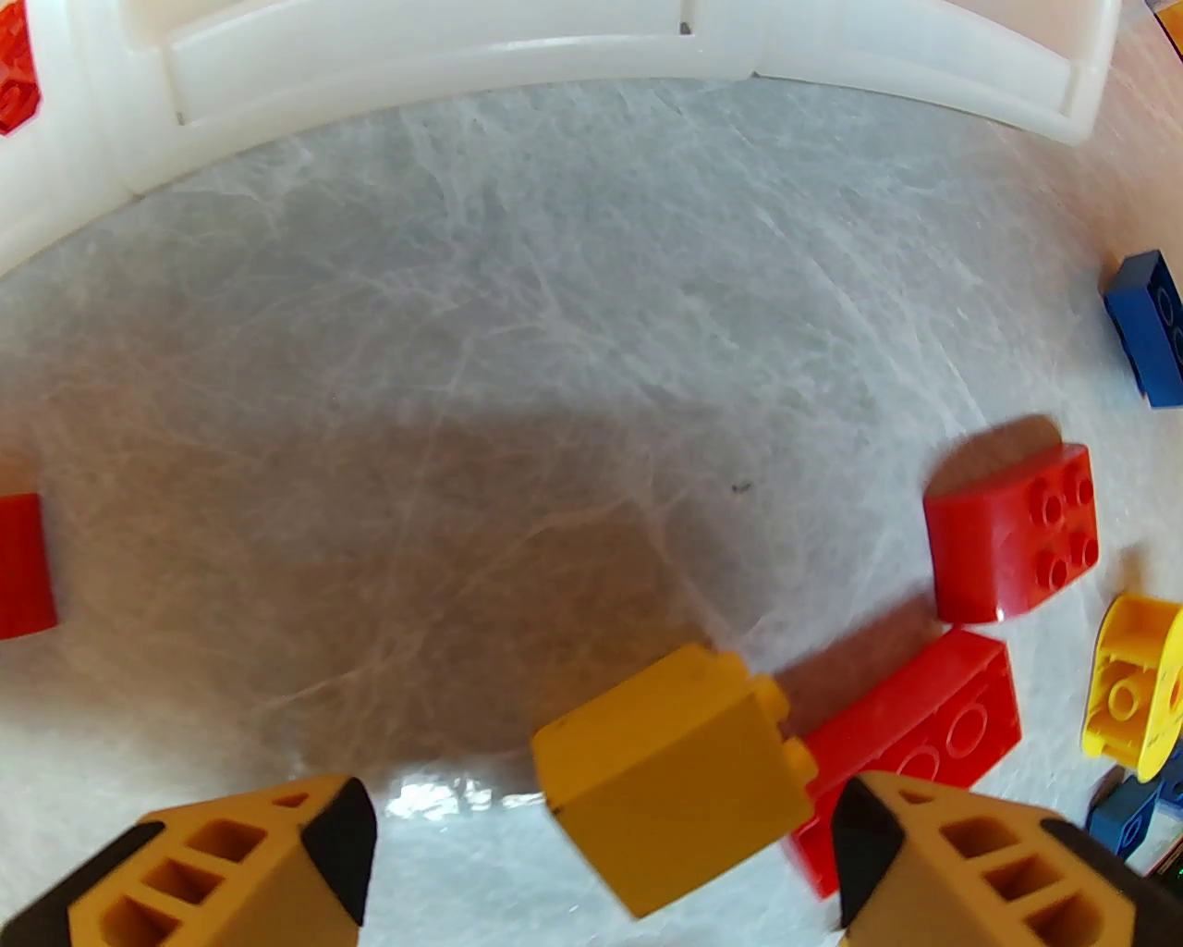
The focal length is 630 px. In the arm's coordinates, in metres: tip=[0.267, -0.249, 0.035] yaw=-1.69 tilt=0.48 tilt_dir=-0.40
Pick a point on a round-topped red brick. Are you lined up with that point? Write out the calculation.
Round-topped red brick: pixel (1012, 532)
Spot straight below the gripper: (556, 783)
Offset right in the image ≈ 0.104 m
Offset up in the image ≈ 0.038 m
Image right, in the arm's axes = (cos(yaw), sin(yaw)) = (cos(-1.69), sin(-1.69)) = (-0.119, -0.993)
Image up, in the arm's axes = (-sin(yaw), cos(yaw)) = (0.993, -0.119)
Move = offset right × image right + offset up × image up = 0.104 × (-0.119, -0.993) + 0.038 × (0.993, -0.119) = (0.025, -0.108) m
Goal = tip + move = (0.267, -0.249) + (0.025, -0.108) = (0.292, -0.357) m
Distance to move = √(0.025² + (-0.108)²) = 0.111 m
Lined up (within 0.02 m)? 0.111 ≥ 0.02, so no
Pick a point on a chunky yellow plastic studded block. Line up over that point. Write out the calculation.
Chunky yellow plastic studded block: pixel (670, 778)
Spot straight below the gripper: (556, 783)
Offset right in the image ≈ 0.018 m
Offset up in the image ≈ 0.002 m
Image right, in the arm's axes = (cos(yaw), sin(yaw)) = (cos(-1.69), sin(-1.69)) = (-0.119, -0.993)
Image up, in the arm's axes = (-sin(yaw), cos(yaw)) = (0.993, -0.119)
Move = offset right × image right + offset up × image up = 0.018 × (-0.119, -0.993) + 0.002 × (0.993, -0.119) = (0.000, -0.018) m
Goal = tip + move = (0.267, -0.249) + (0.000, -0.018) = (0.267, -0.267) m
Distance to move = √(0.000² + (-0.018)²) = 0.018 m
Lined up before the move (within 0.02 m)? 0.018 < 0.02, so yes
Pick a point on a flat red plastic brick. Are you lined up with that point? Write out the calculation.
Flat red plastic brick: pixel (915, 731)
Spot straight below the gripper: (556, 783)
Offset right in the image ≈ 0.076 m
Offset up in the image ≈ -0.003 m
Image right, in the arm's axes = (cos(yaw), sin(yaw)) = (cos(-1.69), sin(-1.69)) = (-0.119, -0.993)
Image up, in the arm's axes = (-sin(yaw), cos(yaw)) = (0.993, -0.119)
Move = offset right × image right + offset up × image up = 0.076 × (-0.119, -0.993) + (-0.003) × (0.993, -0.119) = (-0.012, -0.075) m
Goal = tip + move = (0.267, -0.249) + (-0.012, -0.075) = (0.255, -0.324) m
Distance to move = √((-0.012)² + (-0.075)²) = 0.076 m
Lined up (within 0.02 m)? 0.076 ≥ 0.02, so no
